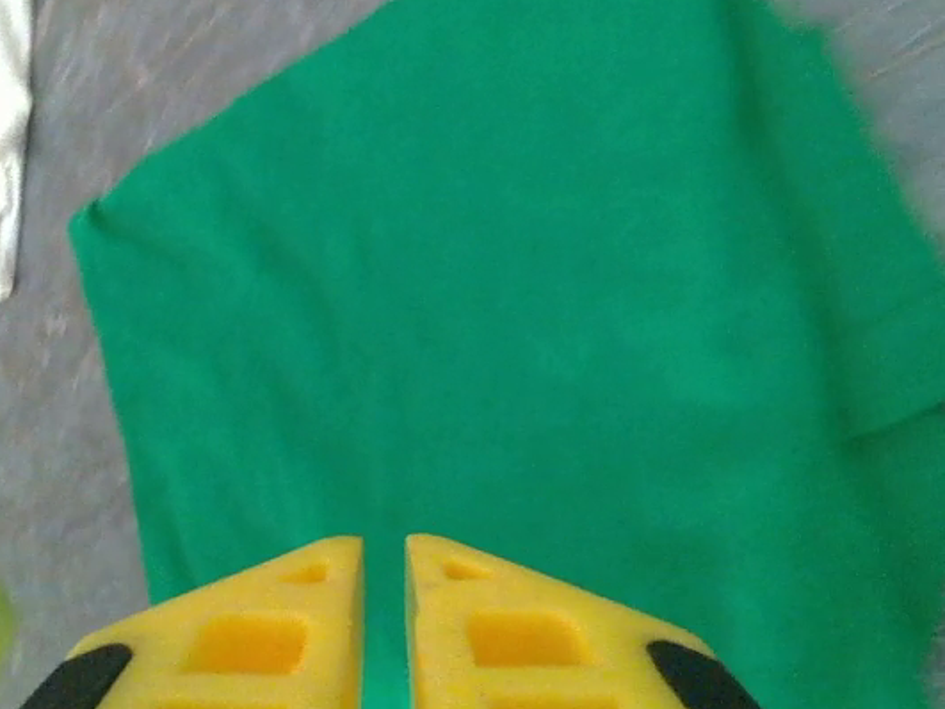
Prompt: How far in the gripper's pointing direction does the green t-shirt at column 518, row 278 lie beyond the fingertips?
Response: 11.2 cm

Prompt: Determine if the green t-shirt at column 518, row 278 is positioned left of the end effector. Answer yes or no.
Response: no

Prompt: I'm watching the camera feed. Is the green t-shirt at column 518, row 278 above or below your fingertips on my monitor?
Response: above

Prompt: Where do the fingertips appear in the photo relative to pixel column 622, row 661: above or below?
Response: above

